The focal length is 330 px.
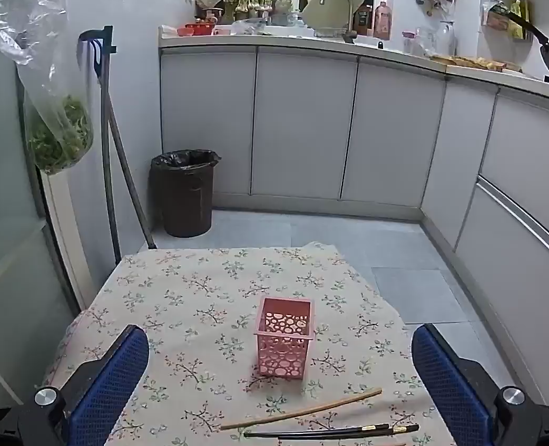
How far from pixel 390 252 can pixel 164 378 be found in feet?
3.46

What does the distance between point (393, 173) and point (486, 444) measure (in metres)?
1.44

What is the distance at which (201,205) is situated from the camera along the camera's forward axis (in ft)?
4.08

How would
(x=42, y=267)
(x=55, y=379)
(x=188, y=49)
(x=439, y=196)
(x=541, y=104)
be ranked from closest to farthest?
(x=55, y=379) → (x=42, y=267) → (x=541, y=104) → (x=188, y=49) → (x=439, y=196)

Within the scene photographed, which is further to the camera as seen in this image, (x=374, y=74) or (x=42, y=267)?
(x=374, y=74)

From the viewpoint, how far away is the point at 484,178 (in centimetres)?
92.7

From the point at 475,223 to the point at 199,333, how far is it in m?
0.96

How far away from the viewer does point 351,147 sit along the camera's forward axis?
4.370ft

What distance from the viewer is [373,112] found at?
4.111 ft

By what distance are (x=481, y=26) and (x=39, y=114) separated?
182.4 centimetres

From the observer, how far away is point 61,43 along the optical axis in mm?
301

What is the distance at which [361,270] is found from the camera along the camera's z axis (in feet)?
3.75

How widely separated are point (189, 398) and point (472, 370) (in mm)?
422

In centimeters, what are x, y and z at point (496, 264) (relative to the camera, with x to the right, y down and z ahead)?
(69.4, 12.2, 84.1)

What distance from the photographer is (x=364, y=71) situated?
3.855 feet

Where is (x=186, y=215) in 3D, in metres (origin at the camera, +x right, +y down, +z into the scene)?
(-0.343, -0.031, 1.232)

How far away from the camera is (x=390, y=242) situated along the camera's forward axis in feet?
4.36

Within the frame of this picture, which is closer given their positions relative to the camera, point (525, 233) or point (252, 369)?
point (252, 369)

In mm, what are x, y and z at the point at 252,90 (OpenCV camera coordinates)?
(-89, -532, 1227)

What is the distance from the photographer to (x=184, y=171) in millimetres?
1124

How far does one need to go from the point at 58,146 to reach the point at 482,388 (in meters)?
0.46

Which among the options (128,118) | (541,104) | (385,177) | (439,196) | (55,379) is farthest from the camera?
(385,177)

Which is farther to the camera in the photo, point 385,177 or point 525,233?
point 385,177
